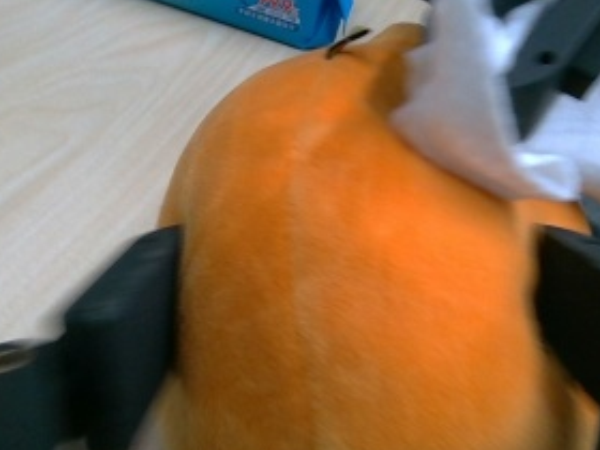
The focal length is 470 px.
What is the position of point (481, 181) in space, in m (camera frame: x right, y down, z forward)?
(0.035, -0.008, 0.087)

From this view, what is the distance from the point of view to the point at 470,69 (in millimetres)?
74

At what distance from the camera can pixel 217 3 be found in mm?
280

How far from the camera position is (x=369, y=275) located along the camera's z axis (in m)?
0.078

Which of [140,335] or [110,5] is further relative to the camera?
[110,5]

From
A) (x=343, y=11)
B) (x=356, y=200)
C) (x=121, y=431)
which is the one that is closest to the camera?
(x=121, y=431)

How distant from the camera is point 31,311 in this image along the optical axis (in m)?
0.148

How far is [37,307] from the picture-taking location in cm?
14.9

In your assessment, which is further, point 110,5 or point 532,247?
point 110,5

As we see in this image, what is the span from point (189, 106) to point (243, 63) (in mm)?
57

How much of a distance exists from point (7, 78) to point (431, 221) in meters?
0.212

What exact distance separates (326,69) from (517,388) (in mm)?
75

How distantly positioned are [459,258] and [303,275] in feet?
0.095

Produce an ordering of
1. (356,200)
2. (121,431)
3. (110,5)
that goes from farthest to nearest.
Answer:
(110,5) → (356,200) → (121,431)

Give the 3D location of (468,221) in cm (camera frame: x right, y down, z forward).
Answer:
(3.2, -0.1, 8.7)

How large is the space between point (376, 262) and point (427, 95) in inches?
1.23

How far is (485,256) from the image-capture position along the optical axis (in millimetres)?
86

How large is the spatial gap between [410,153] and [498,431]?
5.2cm

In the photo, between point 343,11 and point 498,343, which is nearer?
point 498,343

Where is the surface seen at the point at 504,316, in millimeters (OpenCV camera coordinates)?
(38, 17, 84)

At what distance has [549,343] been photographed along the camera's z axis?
0.081 meters

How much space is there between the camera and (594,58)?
0.084 metres

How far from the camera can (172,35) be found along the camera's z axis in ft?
0.887
